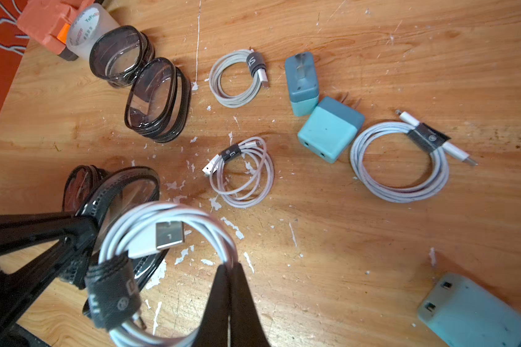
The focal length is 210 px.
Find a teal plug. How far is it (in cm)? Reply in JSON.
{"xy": [331, 128], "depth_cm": 18.9}
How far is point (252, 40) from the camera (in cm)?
28.4
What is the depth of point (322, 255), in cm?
18.8
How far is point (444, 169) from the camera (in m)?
0.164
